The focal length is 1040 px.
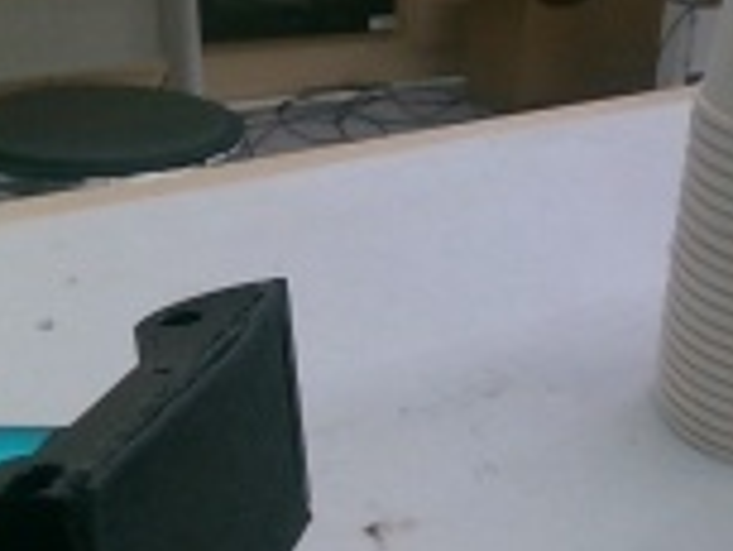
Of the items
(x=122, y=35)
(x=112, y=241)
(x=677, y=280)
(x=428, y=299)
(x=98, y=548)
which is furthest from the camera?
(x=122, y=35)

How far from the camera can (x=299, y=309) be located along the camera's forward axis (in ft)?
1.250

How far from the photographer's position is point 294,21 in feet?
9.422

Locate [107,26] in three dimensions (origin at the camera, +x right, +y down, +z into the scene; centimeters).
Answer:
(-44.0, -44.0, 202.0)

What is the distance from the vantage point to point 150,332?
3.96 inches

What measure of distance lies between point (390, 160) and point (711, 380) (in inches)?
10.54

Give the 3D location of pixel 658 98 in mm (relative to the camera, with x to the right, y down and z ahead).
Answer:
(197, -121, 686)

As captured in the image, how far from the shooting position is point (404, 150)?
0.534 meters

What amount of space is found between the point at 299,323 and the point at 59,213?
5.45 inches

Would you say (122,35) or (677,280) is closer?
(677,280)

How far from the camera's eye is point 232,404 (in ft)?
0.307

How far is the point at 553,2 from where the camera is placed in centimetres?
263.2

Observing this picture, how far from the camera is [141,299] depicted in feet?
1.275

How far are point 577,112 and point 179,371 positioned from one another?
563 mm

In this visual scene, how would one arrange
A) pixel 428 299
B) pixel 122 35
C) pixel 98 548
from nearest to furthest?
pixel 98 548, pixel 428 299, pixel 122 35

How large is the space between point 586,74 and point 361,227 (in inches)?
96.01

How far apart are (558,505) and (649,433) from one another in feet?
0.156

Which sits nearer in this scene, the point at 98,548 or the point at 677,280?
the point at 98,548

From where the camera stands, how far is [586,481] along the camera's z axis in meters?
0.284

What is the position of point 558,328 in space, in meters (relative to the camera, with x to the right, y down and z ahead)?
(0.068, 0.019, 0.367)

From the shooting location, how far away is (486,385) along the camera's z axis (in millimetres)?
331

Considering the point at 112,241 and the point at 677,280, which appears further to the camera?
the point at 112,241

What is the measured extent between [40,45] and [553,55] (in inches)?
49.98
